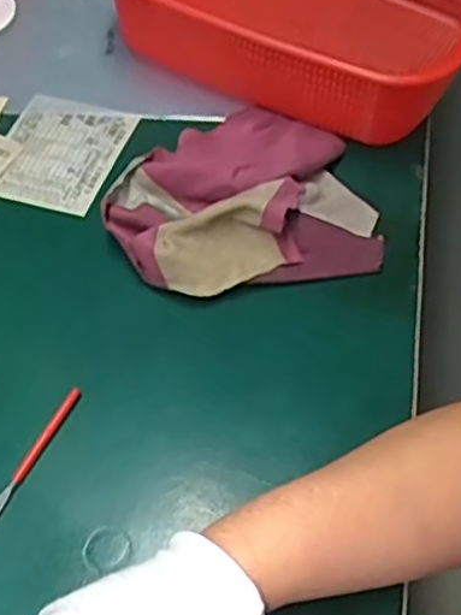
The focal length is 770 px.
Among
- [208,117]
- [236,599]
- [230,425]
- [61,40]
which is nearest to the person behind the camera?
[236,599]

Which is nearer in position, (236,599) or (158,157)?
(236,599)

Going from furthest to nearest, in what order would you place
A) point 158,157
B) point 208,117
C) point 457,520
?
1. point 208,117
2. point 158,157
3. point 457,520

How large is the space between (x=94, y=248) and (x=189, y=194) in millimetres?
74

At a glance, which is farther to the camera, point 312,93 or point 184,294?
point 312,93

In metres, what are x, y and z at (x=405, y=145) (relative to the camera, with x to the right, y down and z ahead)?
(0.126, -0.116, 0.583)

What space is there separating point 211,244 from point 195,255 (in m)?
0.013

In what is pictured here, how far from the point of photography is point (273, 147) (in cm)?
54.9

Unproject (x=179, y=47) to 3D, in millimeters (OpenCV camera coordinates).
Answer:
(-38, -189, 592)

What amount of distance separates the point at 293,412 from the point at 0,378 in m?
0.176

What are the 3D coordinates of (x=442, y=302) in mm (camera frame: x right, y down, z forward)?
(516, -6, 1922)

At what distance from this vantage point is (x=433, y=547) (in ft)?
1.126

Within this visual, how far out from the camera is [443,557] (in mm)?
350

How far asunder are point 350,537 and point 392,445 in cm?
6.0

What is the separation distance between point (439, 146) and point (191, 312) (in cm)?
122.4

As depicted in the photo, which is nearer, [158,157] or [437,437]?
[437,437]

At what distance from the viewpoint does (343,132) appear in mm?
591

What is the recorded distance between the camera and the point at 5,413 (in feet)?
1.438

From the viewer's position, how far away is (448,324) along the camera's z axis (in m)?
1.962

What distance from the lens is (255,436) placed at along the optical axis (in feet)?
1.414

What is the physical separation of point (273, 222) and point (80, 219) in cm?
14.5

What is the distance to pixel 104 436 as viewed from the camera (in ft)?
1.410

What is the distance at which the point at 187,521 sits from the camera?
0.397m
